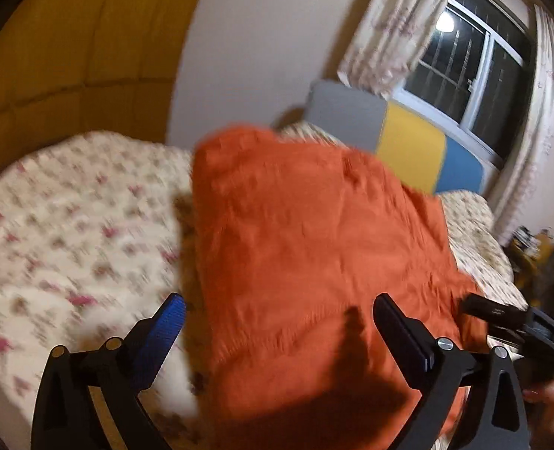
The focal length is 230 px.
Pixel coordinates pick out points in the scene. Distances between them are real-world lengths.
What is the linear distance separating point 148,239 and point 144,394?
0.19 metres

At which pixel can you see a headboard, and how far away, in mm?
(392, 132), 972 mm

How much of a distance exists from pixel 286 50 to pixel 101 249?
1.45 m

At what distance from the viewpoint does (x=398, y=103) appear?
3.834 feet

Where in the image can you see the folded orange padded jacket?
(317, 244)

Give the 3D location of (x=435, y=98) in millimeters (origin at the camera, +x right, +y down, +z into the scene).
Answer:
(1123, -915, 1180)

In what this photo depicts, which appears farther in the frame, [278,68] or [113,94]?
[278,68]

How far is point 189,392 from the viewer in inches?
5.29

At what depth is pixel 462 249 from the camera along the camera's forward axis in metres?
0.70

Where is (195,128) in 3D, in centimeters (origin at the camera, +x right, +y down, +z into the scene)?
(-60.3, -71.6, 153.3)

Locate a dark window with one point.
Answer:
(478,57)

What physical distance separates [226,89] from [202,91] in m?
0.19

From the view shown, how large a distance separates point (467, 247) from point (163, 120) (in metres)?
1.94

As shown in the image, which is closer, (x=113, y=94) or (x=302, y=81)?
(x=113, y=94)

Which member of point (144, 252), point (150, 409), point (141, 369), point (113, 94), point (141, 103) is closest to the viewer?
point (141, 369)

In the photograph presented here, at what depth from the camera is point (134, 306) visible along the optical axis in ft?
0.60

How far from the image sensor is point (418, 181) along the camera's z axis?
1.01m

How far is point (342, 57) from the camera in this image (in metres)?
1.07

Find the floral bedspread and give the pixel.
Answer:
[74,225]

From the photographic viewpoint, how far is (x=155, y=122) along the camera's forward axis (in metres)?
1.31

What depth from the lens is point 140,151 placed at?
1.564ft
